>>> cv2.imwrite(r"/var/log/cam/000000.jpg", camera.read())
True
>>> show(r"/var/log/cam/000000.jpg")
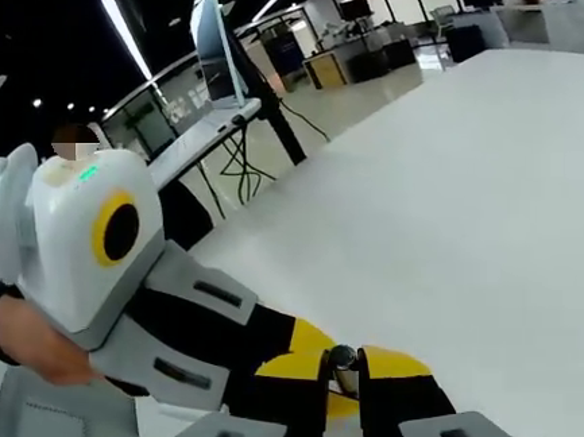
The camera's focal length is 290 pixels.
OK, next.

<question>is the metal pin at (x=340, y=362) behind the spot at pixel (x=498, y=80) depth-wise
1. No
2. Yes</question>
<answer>1</answer>
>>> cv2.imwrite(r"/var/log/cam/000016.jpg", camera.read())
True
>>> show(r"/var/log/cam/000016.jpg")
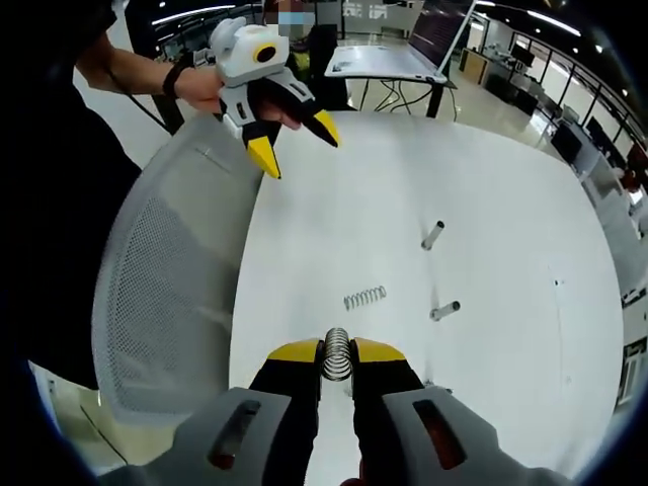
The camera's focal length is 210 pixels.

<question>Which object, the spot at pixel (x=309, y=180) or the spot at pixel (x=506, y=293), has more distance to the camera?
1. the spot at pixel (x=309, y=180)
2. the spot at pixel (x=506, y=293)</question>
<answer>1</answer>
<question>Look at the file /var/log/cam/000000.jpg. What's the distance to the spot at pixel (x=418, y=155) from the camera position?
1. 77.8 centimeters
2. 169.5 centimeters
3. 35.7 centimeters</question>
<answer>3</answer>
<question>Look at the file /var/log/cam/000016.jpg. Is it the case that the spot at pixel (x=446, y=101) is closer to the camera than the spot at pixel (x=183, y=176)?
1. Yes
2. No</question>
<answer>2</answer>
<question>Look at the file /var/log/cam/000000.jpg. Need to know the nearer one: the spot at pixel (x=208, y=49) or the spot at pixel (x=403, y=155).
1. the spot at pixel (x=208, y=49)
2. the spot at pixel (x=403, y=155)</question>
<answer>2</answer>
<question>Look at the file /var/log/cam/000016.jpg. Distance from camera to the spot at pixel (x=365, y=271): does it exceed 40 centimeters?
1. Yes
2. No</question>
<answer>2</answer>
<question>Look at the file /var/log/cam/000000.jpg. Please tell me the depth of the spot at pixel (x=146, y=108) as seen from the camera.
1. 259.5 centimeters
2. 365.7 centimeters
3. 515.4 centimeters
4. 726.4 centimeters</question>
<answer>3</answer>
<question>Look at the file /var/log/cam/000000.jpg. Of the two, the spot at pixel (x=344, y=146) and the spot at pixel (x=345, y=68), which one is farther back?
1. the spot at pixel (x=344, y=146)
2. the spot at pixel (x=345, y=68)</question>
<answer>2</answer>
